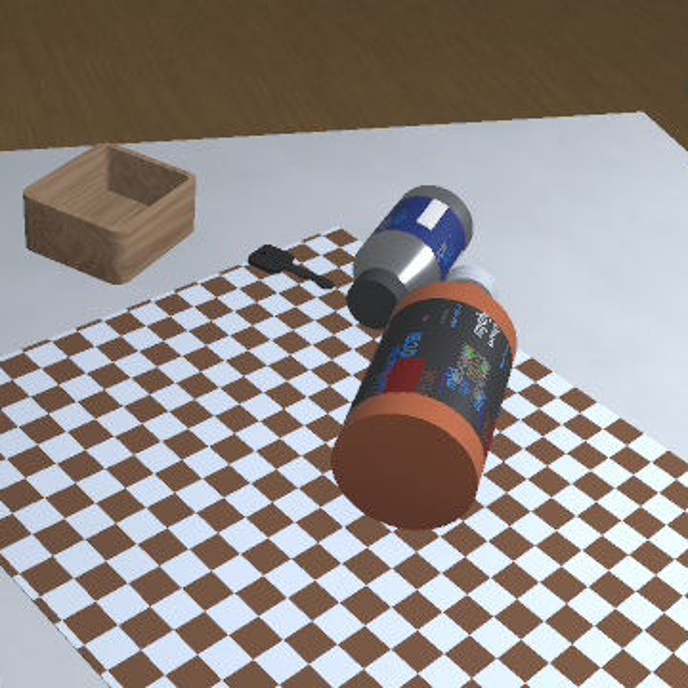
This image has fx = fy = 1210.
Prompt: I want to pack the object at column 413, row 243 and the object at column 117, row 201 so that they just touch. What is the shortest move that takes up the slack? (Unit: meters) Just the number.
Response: 0.104

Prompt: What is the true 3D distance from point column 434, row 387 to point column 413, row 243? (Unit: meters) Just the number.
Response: 0.143

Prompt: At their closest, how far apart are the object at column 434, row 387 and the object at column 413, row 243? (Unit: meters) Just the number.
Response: 0.005

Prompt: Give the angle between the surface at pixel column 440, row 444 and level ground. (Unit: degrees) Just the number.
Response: 90

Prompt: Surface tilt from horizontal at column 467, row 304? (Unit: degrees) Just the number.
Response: 8

